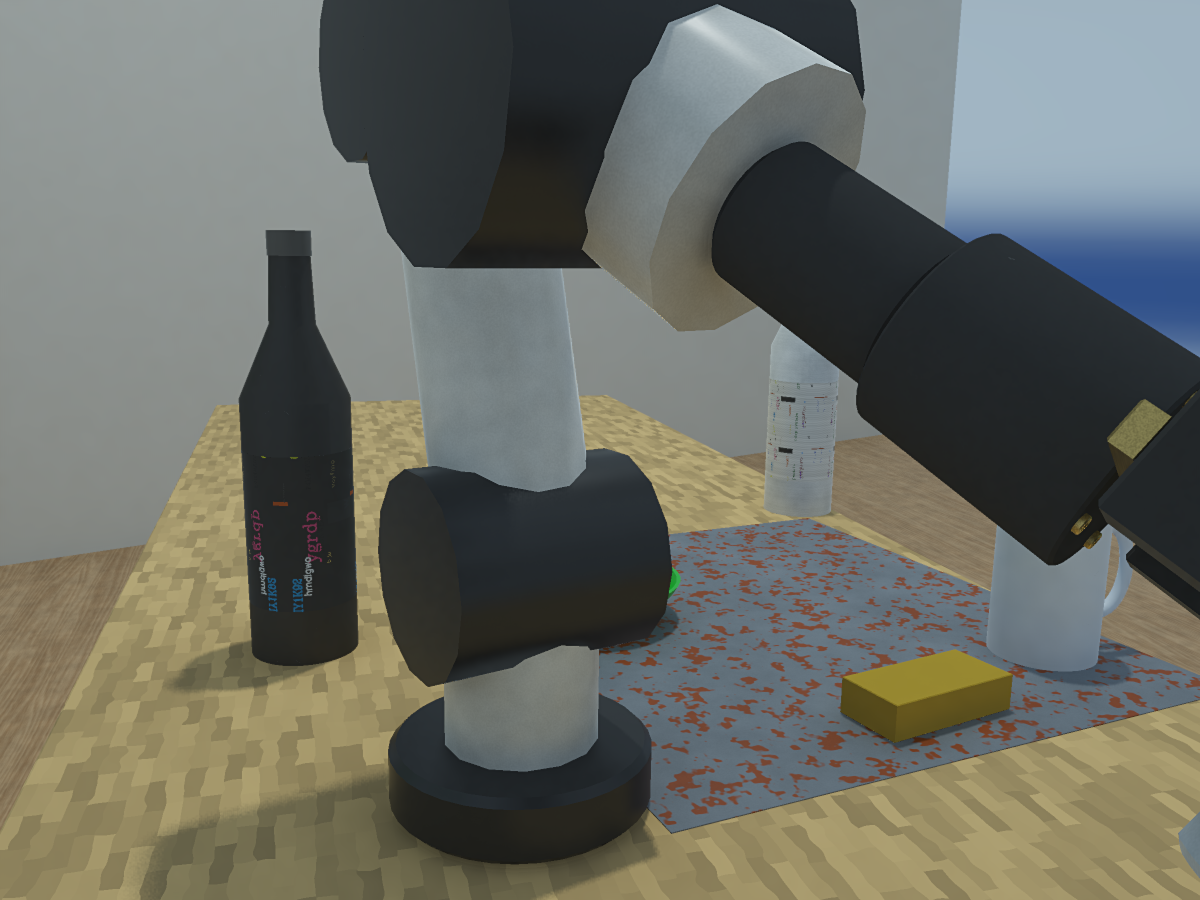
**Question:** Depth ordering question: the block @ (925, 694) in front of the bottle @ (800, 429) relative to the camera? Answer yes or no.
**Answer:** Yes.

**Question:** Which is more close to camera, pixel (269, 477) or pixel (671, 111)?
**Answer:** Pixel (671, 111).

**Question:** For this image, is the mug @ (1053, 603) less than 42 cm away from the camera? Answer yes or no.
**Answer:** No.

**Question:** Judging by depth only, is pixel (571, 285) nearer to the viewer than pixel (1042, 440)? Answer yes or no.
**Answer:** No.

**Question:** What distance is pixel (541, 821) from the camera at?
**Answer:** About 49.5 cm.

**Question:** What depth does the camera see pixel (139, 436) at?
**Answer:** About 345.3 cm.

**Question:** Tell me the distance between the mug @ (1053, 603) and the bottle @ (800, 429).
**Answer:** About 43.9 cm.

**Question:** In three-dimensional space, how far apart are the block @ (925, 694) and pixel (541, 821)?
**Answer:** About 27.3 cm.

